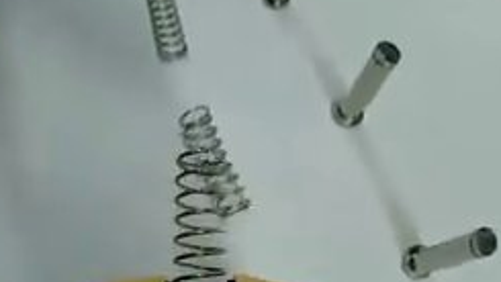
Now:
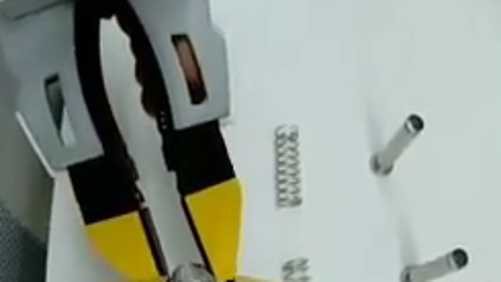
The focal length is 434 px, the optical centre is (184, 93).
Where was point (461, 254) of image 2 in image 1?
[389, 48]
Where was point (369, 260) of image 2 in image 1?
[286, 100]
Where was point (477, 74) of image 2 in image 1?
out of view
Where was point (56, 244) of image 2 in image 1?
out of view
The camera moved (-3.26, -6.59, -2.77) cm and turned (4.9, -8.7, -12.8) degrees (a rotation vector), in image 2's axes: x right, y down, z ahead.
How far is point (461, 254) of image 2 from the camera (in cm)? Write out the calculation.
In image 1: (389, 48)
Lens distortion: too large to triangulate
Estimated depth ≈ 17.8 cm
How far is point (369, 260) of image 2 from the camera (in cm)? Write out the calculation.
In image 1: (286, 100)
Lens distortion: too large to triangulate
Estimated depth ≈ 23.5 cm
